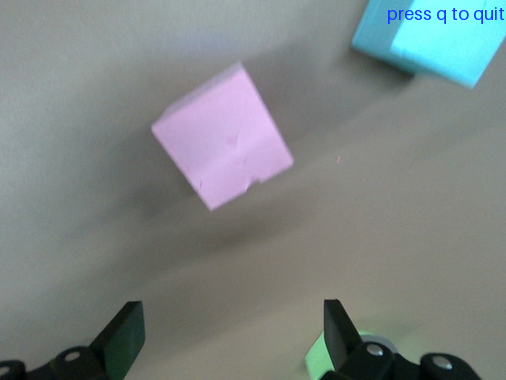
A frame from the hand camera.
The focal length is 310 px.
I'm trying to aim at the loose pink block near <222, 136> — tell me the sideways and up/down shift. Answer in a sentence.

You point straight at the loose pink block near <222, 136> after moving 0.007 m to the left and 0.089 m up.

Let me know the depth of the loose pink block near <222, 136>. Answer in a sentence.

The loose pink block near <222, 136> appears at a camera distance of 0.170 m.

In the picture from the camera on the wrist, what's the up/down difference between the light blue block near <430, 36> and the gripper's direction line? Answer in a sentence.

Relative to where the jaws point in the wrist view, the light blue block near <430, 36> is 0.139 m up.

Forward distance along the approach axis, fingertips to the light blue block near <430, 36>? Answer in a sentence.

The fingertips would come level with the light blue block near <430, 36> after a forward move of 0.006 m.

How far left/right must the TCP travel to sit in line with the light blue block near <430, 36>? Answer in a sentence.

The left/right gap between the gripper fingers and the light blue block near <430, 36> measures 0.101 m to the right.

